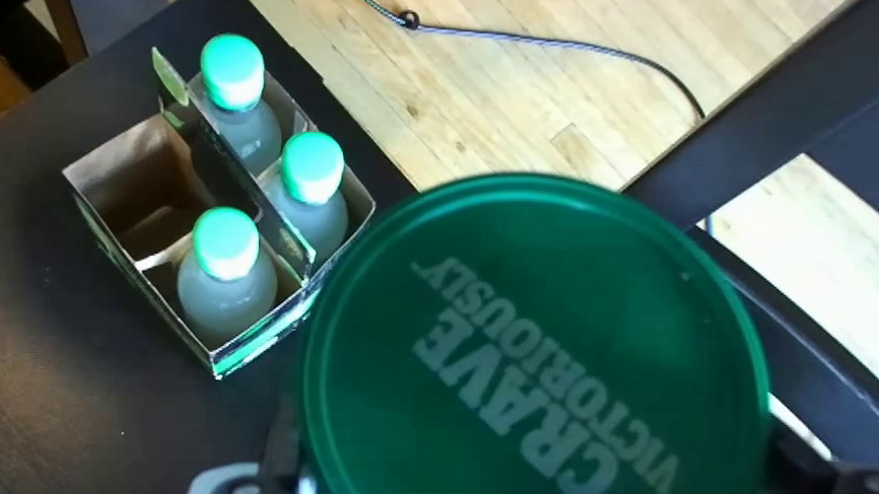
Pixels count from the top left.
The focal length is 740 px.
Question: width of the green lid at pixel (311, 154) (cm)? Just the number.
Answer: 2.6

